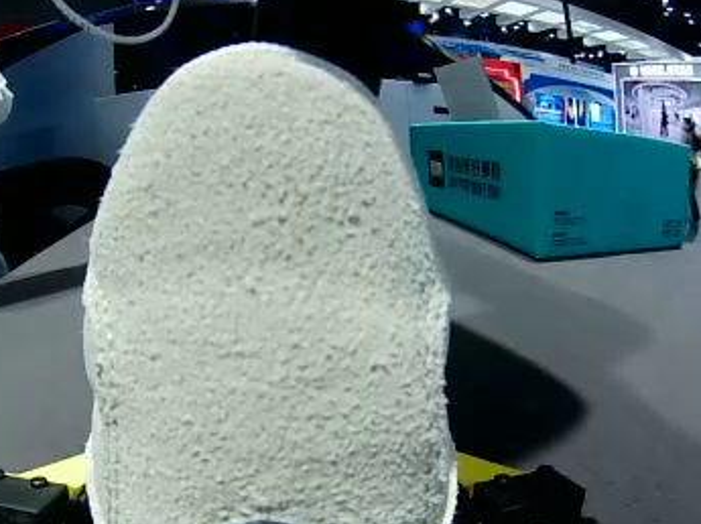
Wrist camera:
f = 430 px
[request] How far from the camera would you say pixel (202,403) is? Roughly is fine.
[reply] 61 mm
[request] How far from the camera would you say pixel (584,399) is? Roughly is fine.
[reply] 192 mm
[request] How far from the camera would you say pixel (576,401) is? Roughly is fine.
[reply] 191 mm
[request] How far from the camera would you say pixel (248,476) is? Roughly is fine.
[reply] 58 mm
